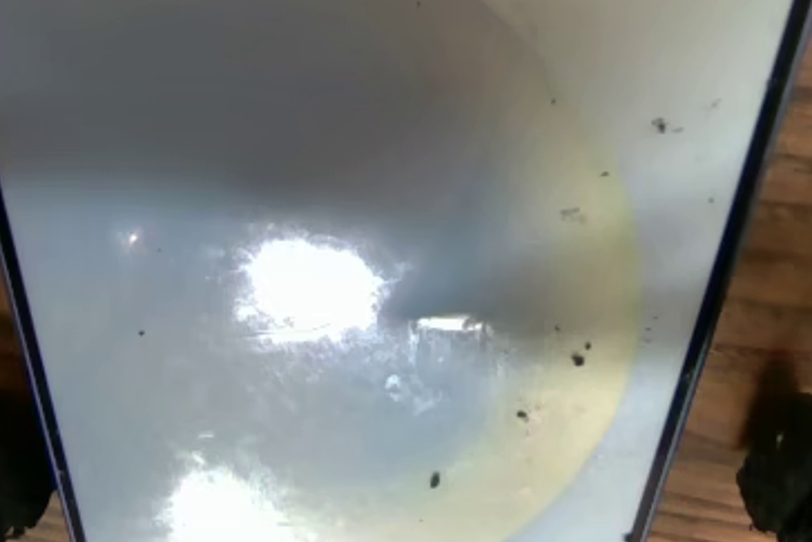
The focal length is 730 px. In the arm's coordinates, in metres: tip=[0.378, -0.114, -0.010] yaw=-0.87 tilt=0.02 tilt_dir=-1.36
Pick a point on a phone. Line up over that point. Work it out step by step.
Phone: pixel (378, 21)
Where the gripper would land: (360, 436)
Error right in the image ≈ 0.002 m
Error up in the image ≈ 0.055 m
Image right, in the arm's axes = (cos(yaw), sin(yaw)) = (cos(-0.87), sin(-0.87)) = (0.645, -0.764)
Image up, in the arm's axes = (-sin(yaw), cos(yaw)) = (0.764, 0.645)
Move = error right × image right + error up × image up = 0.002 × (0.645, -0.764) + 0.055 × (0.764, 0.645) = (0.043, 0.034) m
Target = tip + move = (0.378, -0.114) + (0.043, 0.034) = (0.421, -0.080) m
Distance to move = √(0.043² + 0.034²) = 0.055 m
Lined up before moving (within 0.02 m)? 0.055 ≥ 0.02, so no
